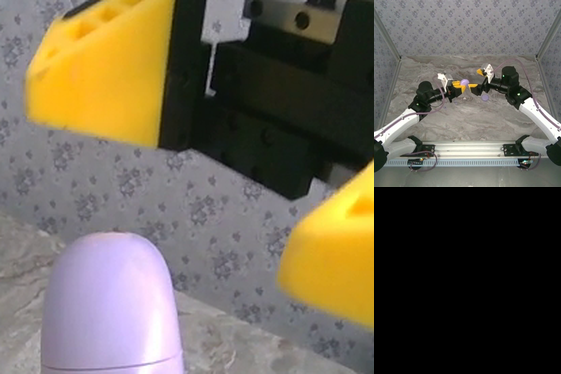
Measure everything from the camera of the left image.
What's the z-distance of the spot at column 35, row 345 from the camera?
0.545 meters
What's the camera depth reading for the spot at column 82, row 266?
0.074 meters
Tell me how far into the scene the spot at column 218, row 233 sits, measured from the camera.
0.773 meters
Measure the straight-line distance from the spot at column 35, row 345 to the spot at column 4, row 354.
0.038 meters
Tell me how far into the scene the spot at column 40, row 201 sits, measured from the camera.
0.847 meters
